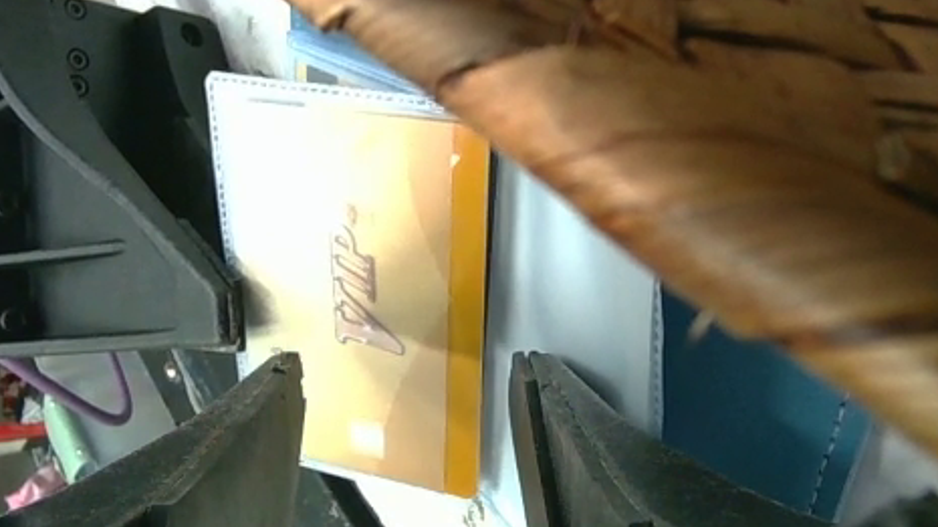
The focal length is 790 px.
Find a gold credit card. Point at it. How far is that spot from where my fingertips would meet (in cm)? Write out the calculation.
Where the fingertips would meet: pixel (410, 374), depth ≈ 14.9 cm
Gold credit card: pixel (352, 194), depth ≈ 15.8 cm
Forward = object depth - fingertip depth = 15.8 - 14.9 = 0.9 cm
Right of the fingertips ≈ -1.2 cm
Down from the fingertips ≈ -3.5 cm
Total distance = sqrt(forward^2 + right^2 + down^2) = sqrt(0.9^2 + (-1.2)^2 + (-3.5)^2) = 3.8 cm
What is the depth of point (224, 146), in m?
0.165
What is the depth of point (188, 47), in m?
0.235
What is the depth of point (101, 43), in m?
0.228
